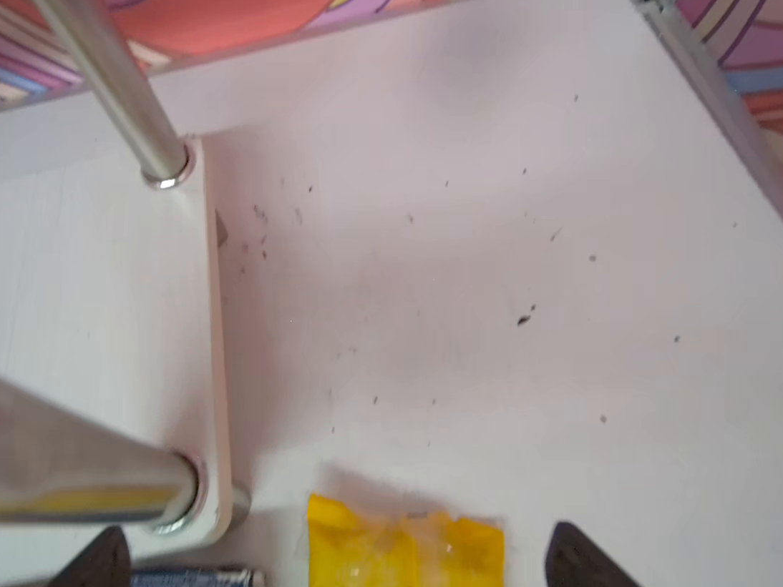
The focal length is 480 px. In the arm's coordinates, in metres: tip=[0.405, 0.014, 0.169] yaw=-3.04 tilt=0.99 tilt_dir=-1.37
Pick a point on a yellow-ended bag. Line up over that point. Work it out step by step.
Yellow-ended bag: pixel (408, 586)
Spot straight below the gripper: (370, 561)
Offset right in the picture ~ 0.016 m
Offset up in the picture ~ -0.010 m
Picture right, in the arm's axes = (cos(yaw), sin(yaw)) = (cos(-3.04), sin(-3.04)) = (-0.995, -0.101)
Picture up, in the arm's axes = (-sin(yaw), cos(yaw)) = (0.101, -0.995)
Move = offset right * picture right + offset up * picture up = 0.016 * (-0.995, -0.101) + (-0.010) * (0.101, -0.995) = (-0.017, 0.008) m
New position = tip + move = (0.405, 0.014) + (-0.017, 0.008) = (0.388, 0.022) m
Length of the move = sqrt((-0.017)**2 + 0.008**2) = 0.019 m
Already lined up (within 0.02 m)? 0.019 < 0.02, so yes
